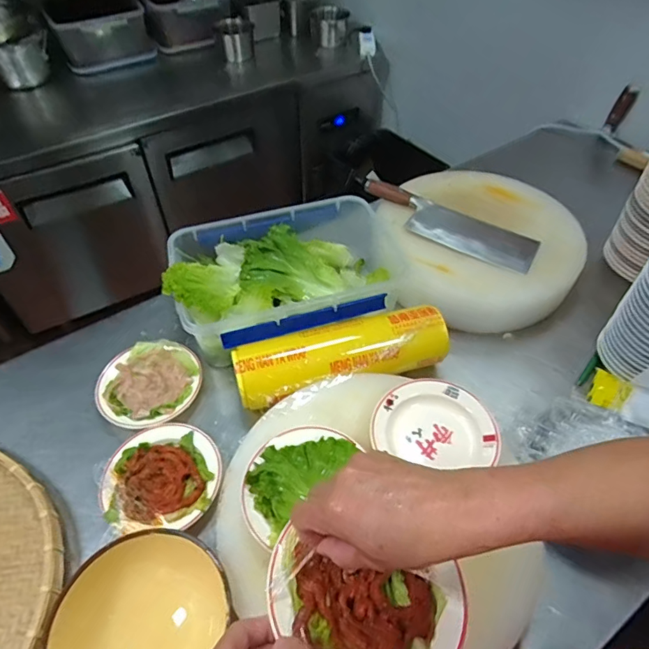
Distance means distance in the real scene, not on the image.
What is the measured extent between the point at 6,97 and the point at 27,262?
18.44 inches

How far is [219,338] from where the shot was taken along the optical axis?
0.694 meters

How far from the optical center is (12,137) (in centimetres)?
141.3

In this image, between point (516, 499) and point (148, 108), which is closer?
point (516, 499)

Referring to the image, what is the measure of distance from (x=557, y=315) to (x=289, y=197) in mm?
1471

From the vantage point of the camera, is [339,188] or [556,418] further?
[339,188]

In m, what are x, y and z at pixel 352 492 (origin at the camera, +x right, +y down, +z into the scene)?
(0.019, 0.111, 0.311)

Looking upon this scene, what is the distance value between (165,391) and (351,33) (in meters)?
1.530

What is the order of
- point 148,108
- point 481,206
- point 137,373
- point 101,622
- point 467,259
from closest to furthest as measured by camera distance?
point 101,622
point 137,373
point 467,259
point 481,206
point 148,108

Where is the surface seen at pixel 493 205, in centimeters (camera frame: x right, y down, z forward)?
(35.7, -25.2, 99.3)

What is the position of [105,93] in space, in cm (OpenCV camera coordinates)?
(-69.6, -73.3, 148.8)

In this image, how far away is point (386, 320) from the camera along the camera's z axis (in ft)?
2.393

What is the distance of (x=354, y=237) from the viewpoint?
3.082ft

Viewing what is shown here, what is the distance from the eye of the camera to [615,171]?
1.393 meters

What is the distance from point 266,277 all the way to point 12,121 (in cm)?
115.1

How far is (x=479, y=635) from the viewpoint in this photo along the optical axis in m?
0.483

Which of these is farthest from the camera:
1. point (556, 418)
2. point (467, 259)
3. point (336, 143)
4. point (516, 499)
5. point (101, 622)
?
point (336, 143)

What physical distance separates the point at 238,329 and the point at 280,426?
0.163 meters

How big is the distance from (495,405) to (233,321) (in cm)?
42.5

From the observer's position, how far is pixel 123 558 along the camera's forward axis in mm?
511

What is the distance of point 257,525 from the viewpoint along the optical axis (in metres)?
0.527

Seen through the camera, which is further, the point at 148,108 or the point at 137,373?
the point at 148,108

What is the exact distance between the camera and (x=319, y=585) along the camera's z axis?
365mm
